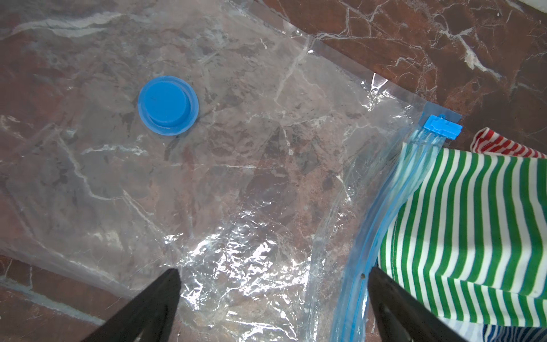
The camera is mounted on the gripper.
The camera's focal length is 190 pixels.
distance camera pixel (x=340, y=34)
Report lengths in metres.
Looks like 0.221 metres.
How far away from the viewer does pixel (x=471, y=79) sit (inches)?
Its depth is about 10.0 inches.
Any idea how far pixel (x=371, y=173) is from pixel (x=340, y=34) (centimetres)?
Looks like 15.5 centimetres.
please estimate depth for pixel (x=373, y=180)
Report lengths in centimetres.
Pixel (x=373, y=180) sits about 22.2 centimetres away.
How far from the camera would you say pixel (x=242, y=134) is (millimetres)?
I'd say 196 millimetres.
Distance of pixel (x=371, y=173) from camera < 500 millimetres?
yes
